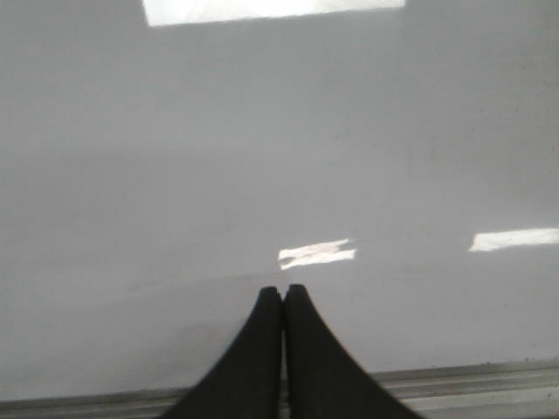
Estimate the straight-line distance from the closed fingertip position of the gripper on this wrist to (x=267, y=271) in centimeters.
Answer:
4.6

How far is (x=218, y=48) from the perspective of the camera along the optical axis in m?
0.163

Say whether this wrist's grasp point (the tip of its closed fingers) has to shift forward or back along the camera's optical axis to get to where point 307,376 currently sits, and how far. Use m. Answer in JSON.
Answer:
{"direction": "back", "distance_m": 0.045}

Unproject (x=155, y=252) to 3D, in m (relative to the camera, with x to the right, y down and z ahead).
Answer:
(-0.048, 0.020, 0.161)

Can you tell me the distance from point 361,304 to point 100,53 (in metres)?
0.136

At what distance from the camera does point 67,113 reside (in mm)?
163

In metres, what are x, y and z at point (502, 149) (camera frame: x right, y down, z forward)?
(0.086, -0.020, 0.168)

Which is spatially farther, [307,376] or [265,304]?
[265,304]

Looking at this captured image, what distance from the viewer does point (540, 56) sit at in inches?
6.63

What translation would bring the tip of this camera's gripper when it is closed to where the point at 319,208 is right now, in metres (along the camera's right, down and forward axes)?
(0.013, -0.029, 0.047)

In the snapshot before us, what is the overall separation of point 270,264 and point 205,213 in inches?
1.23

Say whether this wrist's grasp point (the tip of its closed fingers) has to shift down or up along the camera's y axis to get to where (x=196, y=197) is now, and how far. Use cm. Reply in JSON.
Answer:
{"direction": "up", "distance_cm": 3.3}

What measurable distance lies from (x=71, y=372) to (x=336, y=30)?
0.532 feet

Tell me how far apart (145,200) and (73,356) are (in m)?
0.064

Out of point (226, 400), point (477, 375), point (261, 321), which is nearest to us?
point (226, 400)

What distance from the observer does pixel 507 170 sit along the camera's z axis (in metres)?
0.168

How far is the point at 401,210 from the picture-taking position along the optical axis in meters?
0.168

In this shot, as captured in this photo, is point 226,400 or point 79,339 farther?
point 79,339

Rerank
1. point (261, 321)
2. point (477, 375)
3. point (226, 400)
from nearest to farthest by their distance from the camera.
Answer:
point (226, 400), point (261, 321), point (477, 375)

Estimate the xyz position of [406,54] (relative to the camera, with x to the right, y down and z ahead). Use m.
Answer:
(0.048, -0.057, 0.169)

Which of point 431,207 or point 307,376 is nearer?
point 307,376

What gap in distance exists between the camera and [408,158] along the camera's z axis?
167 mm

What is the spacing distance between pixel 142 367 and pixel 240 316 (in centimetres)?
4.1

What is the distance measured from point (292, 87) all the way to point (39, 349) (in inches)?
5.40

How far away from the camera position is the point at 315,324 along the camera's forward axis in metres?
0.091

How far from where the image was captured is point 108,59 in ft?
0.537

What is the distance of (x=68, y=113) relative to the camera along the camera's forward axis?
0.535 ft
